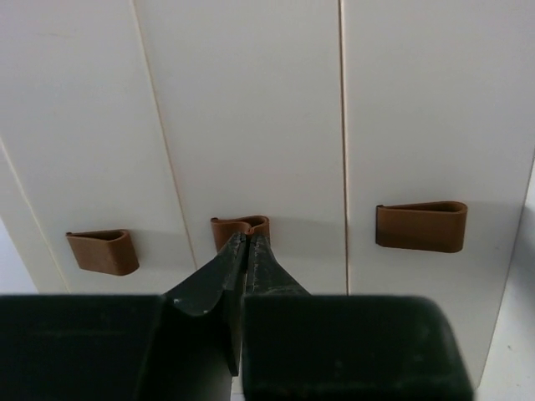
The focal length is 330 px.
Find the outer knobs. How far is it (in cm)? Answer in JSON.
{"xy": [103, 251], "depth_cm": 15.7}
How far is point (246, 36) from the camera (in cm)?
12.3
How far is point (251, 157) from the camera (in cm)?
14.1
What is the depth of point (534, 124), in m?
0.126
